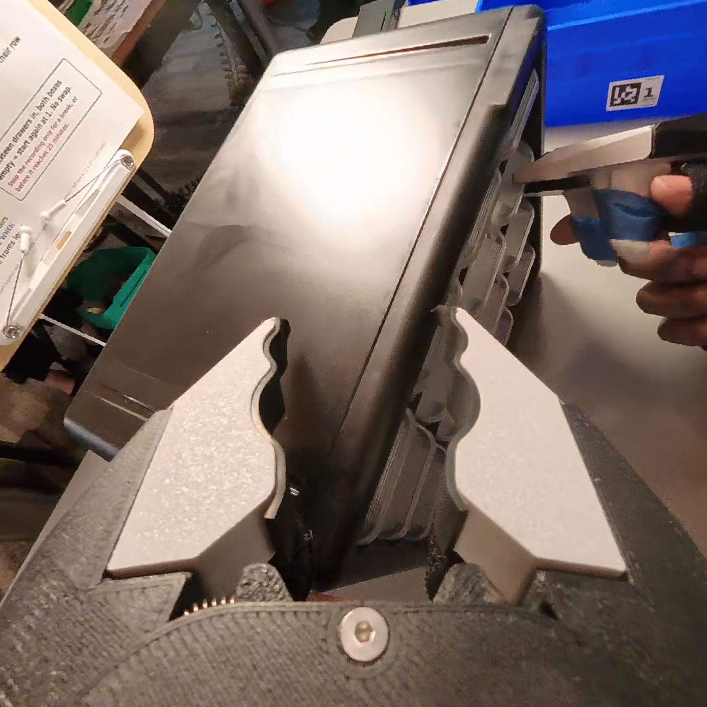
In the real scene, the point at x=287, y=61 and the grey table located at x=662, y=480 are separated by 14.1 inches, point to point.
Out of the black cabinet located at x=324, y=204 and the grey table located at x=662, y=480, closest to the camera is the black cabinet.
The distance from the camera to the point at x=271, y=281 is 7.0 inches.
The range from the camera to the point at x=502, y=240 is 8.8 inches.
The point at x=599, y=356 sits 12.3 inches from the camera.
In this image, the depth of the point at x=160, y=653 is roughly 1.9 inches.
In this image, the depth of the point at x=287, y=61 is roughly 9.5 inches.
